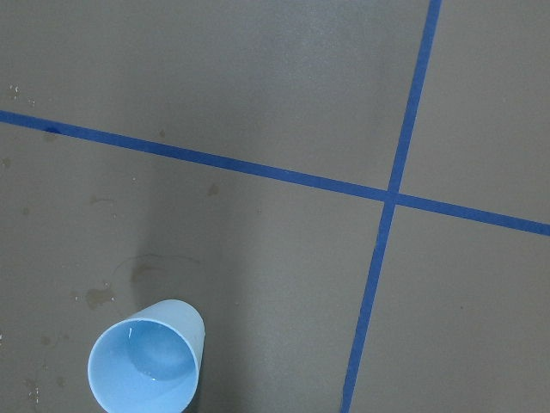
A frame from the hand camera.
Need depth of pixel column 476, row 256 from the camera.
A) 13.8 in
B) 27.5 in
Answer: A
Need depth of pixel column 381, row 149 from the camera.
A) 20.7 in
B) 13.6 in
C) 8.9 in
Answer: B
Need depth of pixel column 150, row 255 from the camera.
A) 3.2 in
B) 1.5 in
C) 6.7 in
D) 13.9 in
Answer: D
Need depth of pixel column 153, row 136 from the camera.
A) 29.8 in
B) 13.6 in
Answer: B
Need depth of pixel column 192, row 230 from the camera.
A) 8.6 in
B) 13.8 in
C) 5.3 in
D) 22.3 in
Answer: B
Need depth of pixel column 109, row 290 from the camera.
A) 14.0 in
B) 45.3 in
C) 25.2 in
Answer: A
